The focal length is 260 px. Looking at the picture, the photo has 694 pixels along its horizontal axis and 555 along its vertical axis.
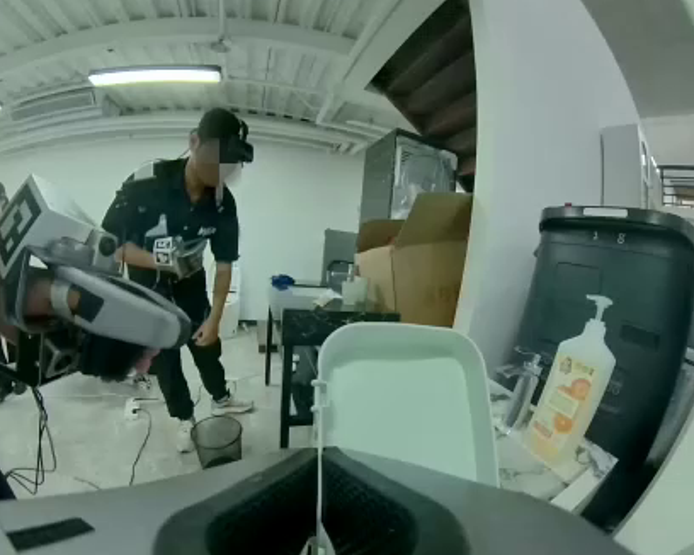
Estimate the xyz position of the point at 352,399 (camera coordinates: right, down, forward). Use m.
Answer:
(0.003, 0.054, 0.107)

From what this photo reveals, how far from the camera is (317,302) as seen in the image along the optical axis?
1.071 meters

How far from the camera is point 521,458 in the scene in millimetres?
378

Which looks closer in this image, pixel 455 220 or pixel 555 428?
pixel 555 428

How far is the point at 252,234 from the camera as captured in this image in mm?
3272

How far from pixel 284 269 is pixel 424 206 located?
2730mm

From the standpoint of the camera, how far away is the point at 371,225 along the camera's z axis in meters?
1.473

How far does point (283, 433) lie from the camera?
38.71 inches

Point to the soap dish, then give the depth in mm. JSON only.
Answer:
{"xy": [405, 397], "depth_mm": 114}

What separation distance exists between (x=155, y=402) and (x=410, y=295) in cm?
175.7

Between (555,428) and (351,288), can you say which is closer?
(555,428)

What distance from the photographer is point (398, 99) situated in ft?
7.940

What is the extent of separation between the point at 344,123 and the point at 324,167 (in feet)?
2.336

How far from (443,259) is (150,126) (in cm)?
361.4

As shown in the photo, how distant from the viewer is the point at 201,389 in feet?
5.465

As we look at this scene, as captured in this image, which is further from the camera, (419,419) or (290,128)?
(290,128)

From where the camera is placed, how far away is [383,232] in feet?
4.792

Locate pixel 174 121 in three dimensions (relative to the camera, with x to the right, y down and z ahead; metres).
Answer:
(-2.036, -1.991, 2.607)
